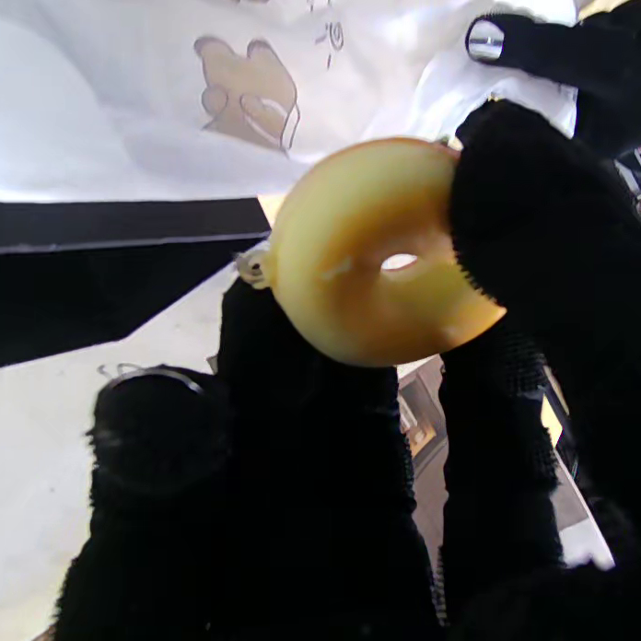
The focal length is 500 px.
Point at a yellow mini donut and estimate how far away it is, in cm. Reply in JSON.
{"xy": [378, 317], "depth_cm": 9.8}
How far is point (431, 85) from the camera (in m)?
0.224
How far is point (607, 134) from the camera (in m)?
0.240
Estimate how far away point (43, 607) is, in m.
0.392
